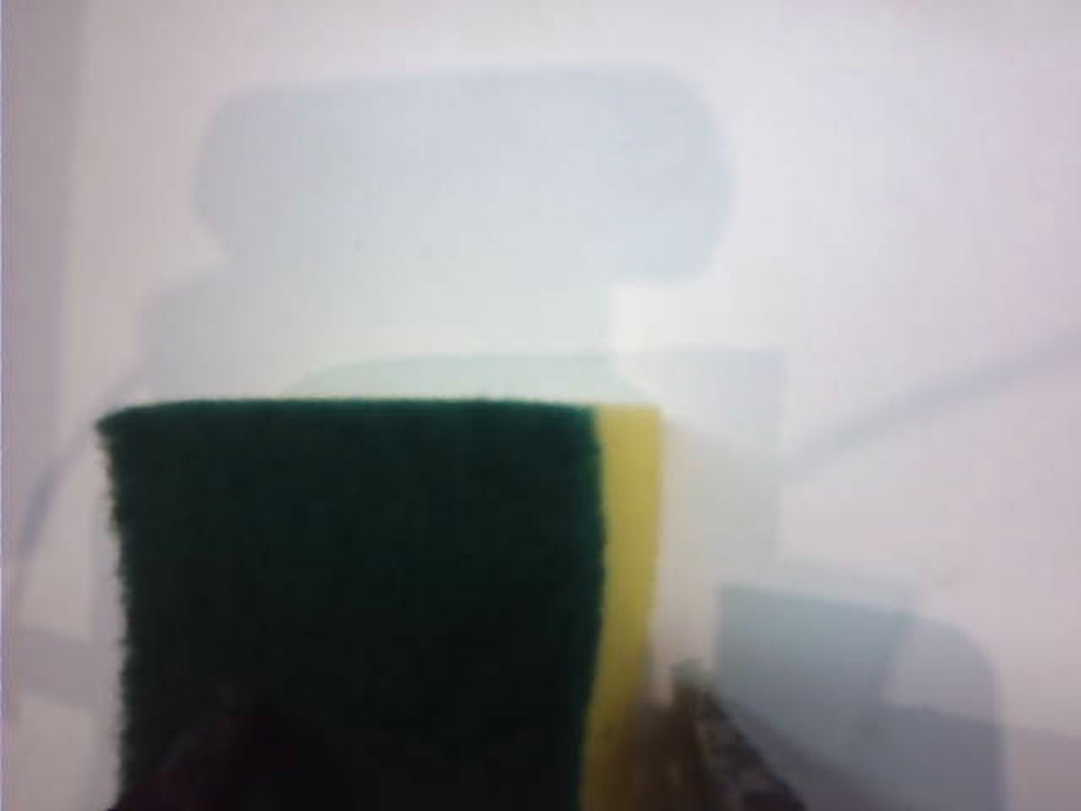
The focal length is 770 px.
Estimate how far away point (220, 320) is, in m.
0.139
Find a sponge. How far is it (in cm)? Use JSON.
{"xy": [414, 573], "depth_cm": 8.8}
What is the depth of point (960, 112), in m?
0.097
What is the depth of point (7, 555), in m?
0.158
